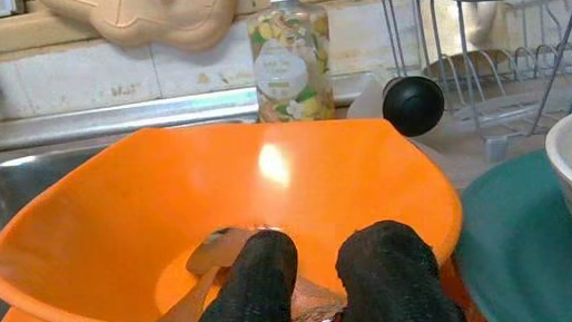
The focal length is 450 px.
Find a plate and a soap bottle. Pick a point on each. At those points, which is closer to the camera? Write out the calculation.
Plate: pixel (560, 305), depth ≈ 18.2 cm
Soap bottle: pixel (289, 32), depth ≈ 43.0 cm
Depths: 18.2 < 43.0
Answer: plate
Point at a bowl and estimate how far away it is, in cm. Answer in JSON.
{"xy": [89, 259], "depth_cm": 21.2}
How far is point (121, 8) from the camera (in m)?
0.55
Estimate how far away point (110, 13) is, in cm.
55.2
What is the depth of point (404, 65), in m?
0.54
